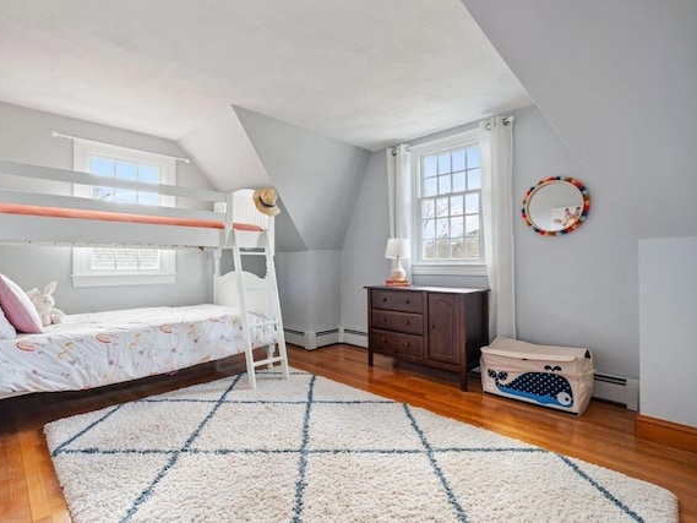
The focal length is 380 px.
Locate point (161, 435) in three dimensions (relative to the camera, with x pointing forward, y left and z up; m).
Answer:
(2.17, 1.10, -1.02)

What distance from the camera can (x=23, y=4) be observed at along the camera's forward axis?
1934mm

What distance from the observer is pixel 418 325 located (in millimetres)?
3400

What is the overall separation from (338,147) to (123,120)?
2163 mm

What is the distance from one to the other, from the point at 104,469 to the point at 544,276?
326 cm

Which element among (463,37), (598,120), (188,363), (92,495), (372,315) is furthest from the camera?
(372,315)

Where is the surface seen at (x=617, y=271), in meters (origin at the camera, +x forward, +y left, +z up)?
(2.84, -1.97, -0.07)

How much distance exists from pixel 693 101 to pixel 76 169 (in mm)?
4514

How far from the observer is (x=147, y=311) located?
11.7 ft

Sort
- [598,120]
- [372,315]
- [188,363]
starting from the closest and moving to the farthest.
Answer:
[598,120] → [188,363] → [372,315]

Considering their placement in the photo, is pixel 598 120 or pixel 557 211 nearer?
pixel 598 120

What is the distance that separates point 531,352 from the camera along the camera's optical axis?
3.04 meters

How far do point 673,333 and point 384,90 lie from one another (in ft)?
8.03

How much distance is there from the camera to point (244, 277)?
3.66 meters

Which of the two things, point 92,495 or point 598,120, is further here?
point 598,120

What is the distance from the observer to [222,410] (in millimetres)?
2534

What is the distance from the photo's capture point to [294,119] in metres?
3.52

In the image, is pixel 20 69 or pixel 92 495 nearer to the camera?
pixel 92 495

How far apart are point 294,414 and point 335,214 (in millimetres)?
2569

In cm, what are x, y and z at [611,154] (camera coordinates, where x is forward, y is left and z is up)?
(201, -136, 55)

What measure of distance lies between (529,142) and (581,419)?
215 centimetres

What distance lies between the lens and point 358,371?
3.59 m

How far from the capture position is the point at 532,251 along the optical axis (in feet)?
10.6
